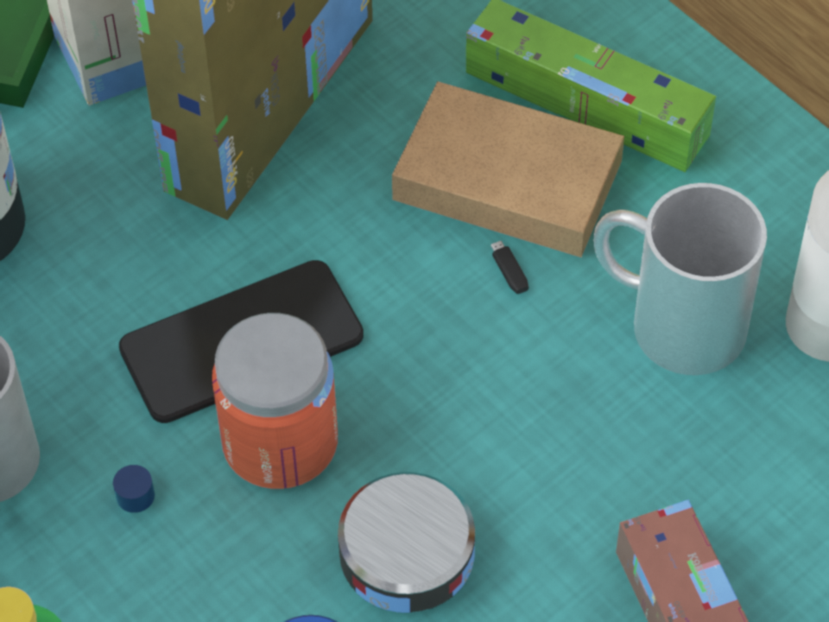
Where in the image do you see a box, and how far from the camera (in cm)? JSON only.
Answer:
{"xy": [589, 84], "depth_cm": 162.5}

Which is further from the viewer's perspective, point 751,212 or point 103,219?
point 103,219

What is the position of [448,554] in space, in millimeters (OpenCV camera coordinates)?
(21, 149, 1435)

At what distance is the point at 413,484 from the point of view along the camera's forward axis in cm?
146.3

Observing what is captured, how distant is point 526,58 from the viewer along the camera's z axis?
163.9cm

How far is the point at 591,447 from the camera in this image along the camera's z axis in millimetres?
1517

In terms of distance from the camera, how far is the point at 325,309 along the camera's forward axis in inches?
61.74

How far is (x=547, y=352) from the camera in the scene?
1.557m

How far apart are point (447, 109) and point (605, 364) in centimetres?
22.1

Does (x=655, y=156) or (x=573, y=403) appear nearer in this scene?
(x=573, y=403)

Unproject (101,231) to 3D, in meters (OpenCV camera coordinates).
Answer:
(-0.216, -0.055, 1.616)

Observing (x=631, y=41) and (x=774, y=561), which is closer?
(x=774, y=561)

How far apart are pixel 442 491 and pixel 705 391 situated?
0.658 ft

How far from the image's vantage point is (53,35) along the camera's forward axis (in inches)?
67.41

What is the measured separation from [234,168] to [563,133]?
0.752ft

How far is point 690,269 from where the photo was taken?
1572 millimetres

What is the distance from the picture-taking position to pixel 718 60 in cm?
169.6

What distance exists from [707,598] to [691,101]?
0.379m
